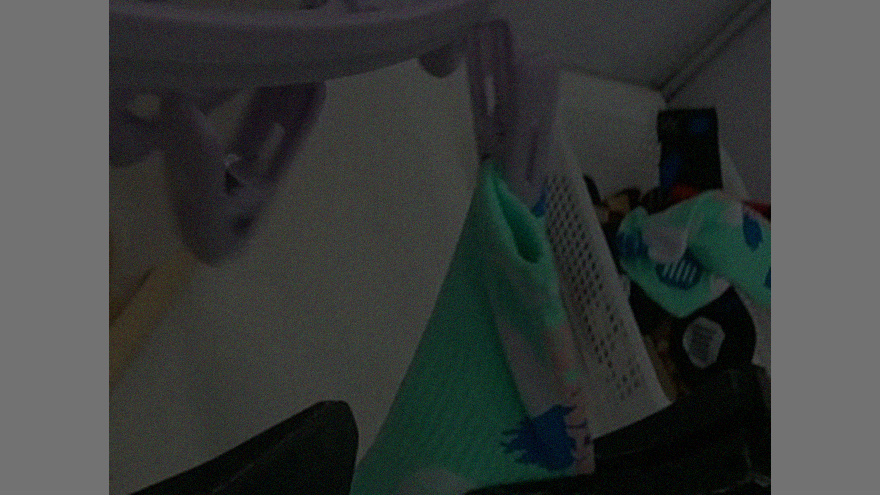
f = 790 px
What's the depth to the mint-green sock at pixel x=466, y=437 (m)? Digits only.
0.305

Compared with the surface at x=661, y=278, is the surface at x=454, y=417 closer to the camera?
Yes

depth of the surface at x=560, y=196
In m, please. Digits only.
0.725

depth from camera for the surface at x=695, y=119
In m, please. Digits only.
0.815

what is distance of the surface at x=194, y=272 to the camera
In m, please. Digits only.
0.587

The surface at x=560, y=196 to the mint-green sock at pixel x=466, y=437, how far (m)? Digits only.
0.449

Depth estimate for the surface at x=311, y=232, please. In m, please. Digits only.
0.657

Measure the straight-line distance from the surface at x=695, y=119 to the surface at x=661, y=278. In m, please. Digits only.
0.188

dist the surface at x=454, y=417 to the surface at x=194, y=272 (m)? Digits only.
0.335

